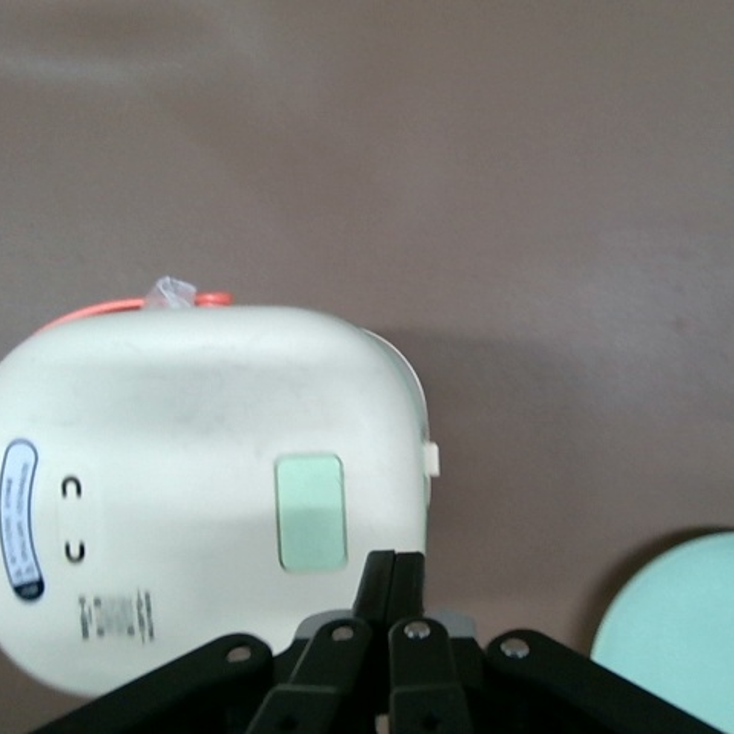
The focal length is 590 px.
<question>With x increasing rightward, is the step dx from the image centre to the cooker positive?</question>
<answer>no</answer>
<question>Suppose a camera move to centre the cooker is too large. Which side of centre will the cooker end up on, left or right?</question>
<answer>right</answer>
